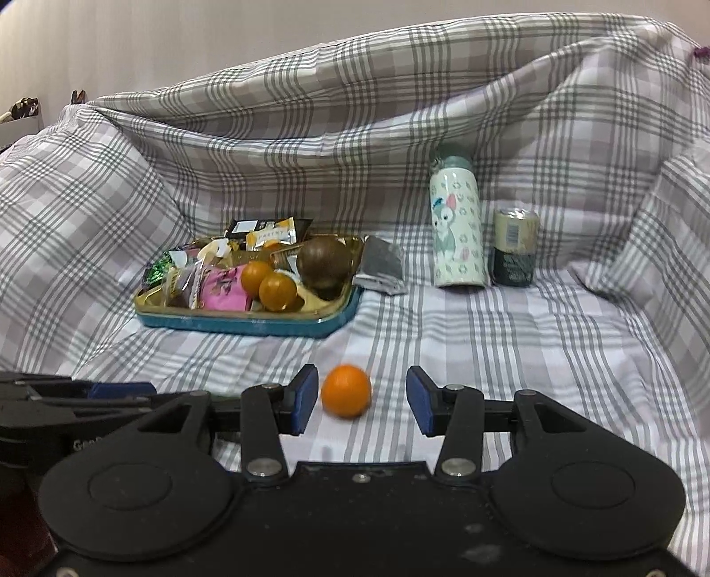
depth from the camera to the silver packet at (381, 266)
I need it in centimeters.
40.7
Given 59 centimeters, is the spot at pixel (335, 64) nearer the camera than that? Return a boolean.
true
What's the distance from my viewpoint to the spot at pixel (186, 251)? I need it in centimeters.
44.0
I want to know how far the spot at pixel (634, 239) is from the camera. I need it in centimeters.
30.0
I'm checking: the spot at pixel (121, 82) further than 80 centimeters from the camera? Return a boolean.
false
